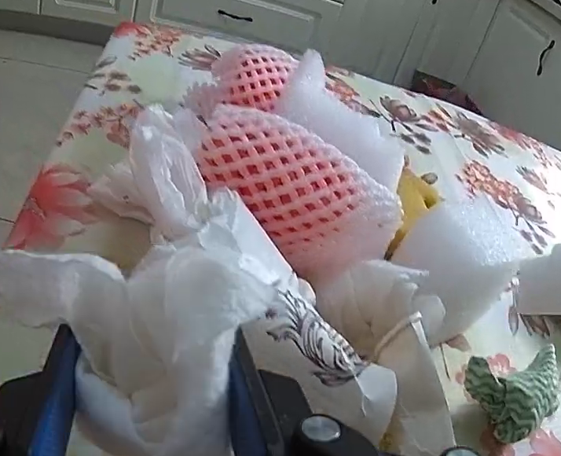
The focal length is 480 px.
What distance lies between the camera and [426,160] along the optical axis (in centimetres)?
45.0

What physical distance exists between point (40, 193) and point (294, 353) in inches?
7.35

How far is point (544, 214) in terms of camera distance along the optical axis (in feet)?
1.566

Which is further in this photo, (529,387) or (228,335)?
(529,387)

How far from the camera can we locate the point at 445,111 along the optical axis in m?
0.574

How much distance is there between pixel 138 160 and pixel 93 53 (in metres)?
1.697

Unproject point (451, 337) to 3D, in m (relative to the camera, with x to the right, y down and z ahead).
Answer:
(0.108, 0.065, 0.281)

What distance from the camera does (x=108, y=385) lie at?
4.24 inches

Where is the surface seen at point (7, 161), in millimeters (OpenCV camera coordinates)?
(-705, -177, 1115)

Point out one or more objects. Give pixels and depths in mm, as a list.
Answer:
- crumpled white paper towel (161,340): 105 mm

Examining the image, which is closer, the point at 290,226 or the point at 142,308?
the point at 142,308

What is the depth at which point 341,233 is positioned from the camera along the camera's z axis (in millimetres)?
243

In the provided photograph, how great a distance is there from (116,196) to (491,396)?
24.2cm

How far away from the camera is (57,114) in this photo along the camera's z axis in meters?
1.324

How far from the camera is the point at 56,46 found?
1.632 meters

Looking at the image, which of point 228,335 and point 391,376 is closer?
point 228,335

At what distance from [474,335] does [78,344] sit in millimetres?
269

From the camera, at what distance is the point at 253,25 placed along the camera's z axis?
1.674 metres
